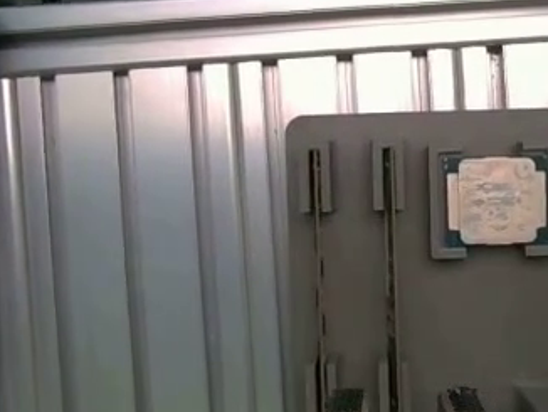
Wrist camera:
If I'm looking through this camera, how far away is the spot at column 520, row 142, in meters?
0.324
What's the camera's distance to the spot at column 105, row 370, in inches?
14.7
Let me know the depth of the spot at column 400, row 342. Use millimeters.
338
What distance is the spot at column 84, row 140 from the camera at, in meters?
0.372
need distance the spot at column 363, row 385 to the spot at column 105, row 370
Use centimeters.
14.0
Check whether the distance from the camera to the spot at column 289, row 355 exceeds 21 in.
nope
